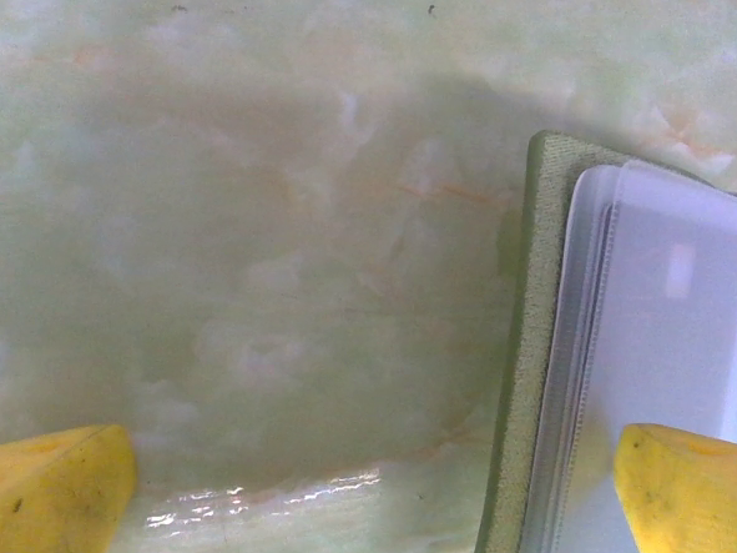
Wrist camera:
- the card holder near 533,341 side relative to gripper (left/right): right
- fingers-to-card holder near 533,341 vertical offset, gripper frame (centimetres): 1.1 up
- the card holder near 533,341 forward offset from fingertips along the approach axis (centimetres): 1.0
